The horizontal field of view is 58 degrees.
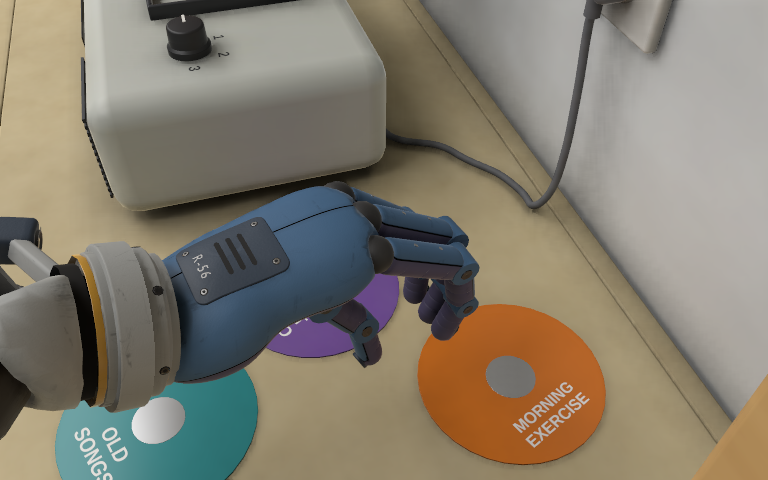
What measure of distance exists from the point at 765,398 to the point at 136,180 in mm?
435

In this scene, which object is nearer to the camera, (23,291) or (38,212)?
(23,291)

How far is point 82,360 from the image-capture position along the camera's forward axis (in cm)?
23.6

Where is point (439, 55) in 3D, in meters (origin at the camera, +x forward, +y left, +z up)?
(0.720, -0.058, 0.193)

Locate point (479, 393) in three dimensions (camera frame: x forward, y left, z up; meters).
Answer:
(0.435, -0.060, -0.097)

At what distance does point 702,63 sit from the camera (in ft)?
1.270

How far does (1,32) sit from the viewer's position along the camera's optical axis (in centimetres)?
75.7

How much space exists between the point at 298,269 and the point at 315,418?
6.90 inches

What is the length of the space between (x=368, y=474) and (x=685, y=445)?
19.0 centimetres

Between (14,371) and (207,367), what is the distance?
0.068 meters

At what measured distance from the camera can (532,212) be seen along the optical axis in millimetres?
554

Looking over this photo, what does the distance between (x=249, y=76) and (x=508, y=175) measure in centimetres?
23.1

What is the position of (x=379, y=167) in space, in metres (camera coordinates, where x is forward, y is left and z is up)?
(0.592, 0.004, 0.062)

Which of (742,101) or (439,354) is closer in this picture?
(742,101)

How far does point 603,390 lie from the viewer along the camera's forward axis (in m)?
0.437

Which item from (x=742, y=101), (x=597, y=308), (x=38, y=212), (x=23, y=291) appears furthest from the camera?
(x=38, y=212)

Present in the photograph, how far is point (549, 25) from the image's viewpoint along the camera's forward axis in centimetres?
53.9

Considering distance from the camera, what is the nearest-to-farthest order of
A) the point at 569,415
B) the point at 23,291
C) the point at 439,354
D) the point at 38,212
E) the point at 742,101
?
the point at 23,291, the point at 742,101, the point at 569,415, the point at 439,354, the point at 38,212

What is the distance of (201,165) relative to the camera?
514 millimetres

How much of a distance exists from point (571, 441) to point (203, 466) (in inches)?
8.55

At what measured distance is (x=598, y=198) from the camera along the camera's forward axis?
52.4 cm

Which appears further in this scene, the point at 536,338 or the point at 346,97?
the point at 346,97

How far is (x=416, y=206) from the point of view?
1.830ft
